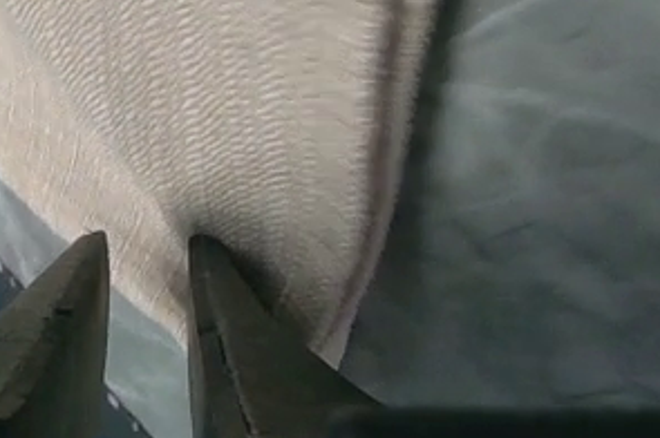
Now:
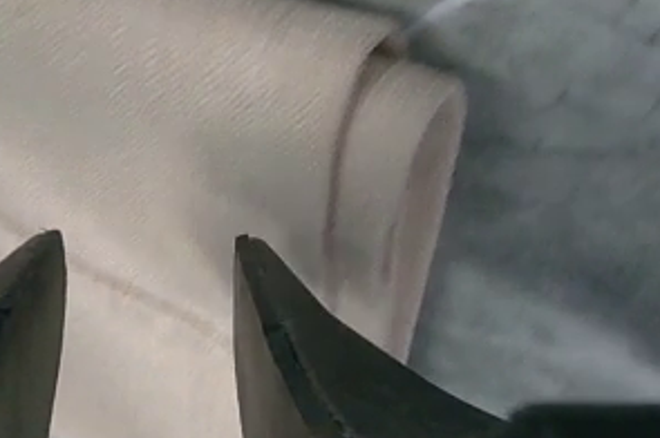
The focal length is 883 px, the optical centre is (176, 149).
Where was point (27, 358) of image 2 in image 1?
on the gripper
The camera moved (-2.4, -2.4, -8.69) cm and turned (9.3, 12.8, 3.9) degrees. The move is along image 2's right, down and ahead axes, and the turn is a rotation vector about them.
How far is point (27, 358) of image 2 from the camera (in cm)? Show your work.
In image 1: it moves with the camera, so can't triangulate
Estimated depth: about 11.7 cm
